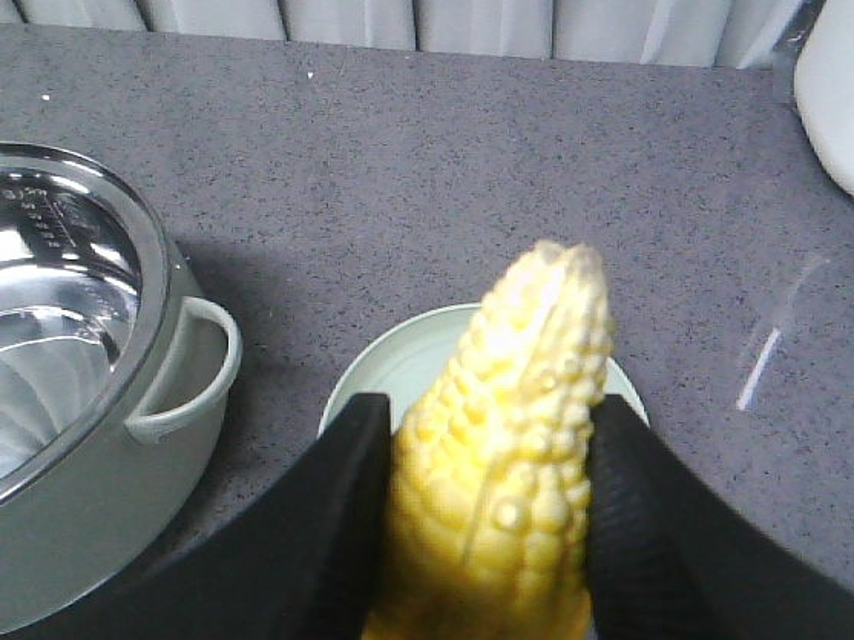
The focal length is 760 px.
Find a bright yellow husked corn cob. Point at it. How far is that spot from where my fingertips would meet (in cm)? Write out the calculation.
Where the fingertips would meet: pixel (489, 448), depth ≈ 12.0 cm
Bright yellow husked corn cob: pixel (488, 502), depth ≈ 10.2 cm
Forward = object depth - fingertip depth = 10.2 - 12.0 = -1.8 cm
Right of the fingertips ≈ 0.0 cm
Down from the fingertips ≈ 0.3 cm
Straight-line distance = sqrt(forward^2 + right^2 + down^2) = sqrt((-1.8)^2 + 0.0^2 + 0.3^2) = 1.8 cm
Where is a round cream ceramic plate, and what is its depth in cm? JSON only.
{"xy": [404, 361], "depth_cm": 50.3}
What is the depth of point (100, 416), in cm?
34.2
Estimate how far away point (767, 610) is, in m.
0.064
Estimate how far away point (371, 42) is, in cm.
72.6
